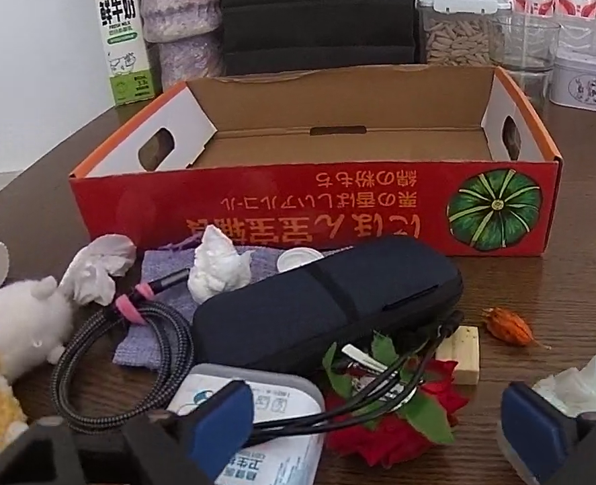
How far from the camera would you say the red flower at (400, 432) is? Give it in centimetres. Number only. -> 17.8
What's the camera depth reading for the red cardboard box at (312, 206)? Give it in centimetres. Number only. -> 30.3
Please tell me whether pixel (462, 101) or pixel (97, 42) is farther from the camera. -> pixel (97, 42)
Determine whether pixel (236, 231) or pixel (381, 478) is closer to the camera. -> pixel (381, 478)
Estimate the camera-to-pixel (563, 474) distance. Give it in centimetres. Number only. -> 6.3
